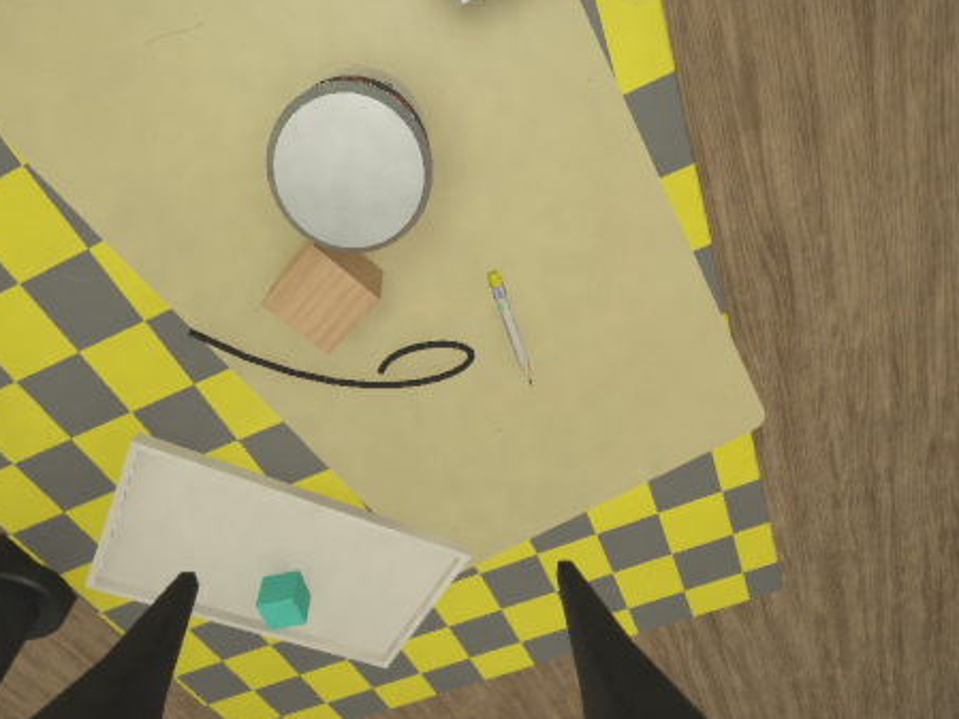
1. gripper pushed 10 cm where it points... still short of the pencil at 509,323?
Yes.
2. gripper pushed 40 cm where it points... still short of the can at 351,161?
No.
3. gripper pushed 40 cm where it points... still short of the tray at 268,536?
No.
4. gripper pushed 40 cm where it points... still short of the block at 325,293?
No.
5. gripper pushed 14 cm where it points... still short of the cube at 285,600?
Yes.
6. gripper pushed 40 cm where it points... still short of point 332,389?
No.
